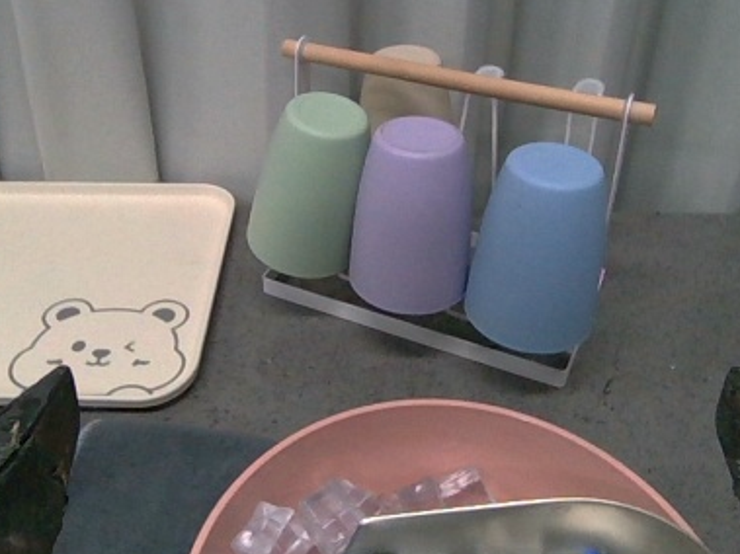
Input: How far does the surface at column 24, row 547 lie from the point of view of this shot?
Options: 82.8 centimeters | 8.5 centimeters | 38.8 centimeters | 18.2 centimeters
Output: 8.5 centimeters
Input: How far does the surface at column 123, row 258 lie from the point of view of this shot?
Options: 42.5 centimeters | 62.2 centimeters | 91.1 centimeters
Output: 62.2 centimeters
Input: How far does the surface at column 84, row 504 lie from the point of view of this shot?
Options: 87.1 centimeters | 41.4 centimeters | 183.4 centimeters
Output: 41.4 centimeters
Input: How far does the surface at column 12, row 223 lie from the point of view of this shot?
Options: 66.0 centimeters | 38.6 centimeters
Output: 66.0 centimeters
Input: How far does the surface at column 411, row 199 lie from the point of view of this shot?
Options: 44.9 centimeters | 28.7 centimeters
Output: 44.9 centimeters
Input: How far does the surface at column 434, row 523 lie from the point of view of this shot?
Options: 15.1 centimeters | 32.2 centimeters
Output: 32.2 centimeters
